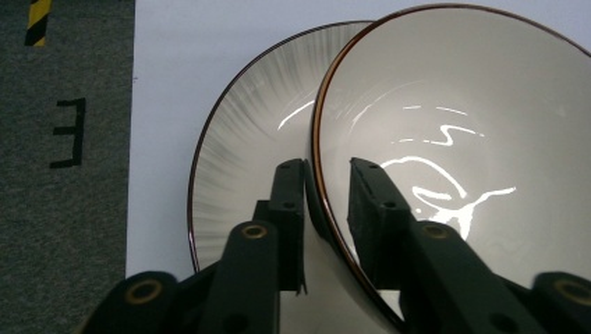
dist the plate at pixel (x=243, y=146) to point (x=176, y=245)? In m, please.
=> About 0.054 meters
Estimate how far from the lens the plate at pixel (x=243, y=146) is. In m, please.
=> About 0.138 meters
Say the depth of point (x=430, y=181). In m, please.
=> About 0.139 meters
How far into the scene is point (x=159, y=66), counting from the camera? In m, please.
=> About 0.166 meters
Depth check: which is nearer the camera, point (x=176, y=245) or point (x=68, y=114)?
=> Point (x=176, y=245)
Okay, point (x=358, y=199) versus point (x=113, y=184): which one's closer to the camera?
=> Point (x=358, y=199)
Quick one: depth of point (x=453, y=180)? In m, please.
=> About 0.137 meters
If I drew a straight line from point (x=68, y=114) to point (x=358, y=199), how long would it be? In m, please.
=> About 1.018 meters
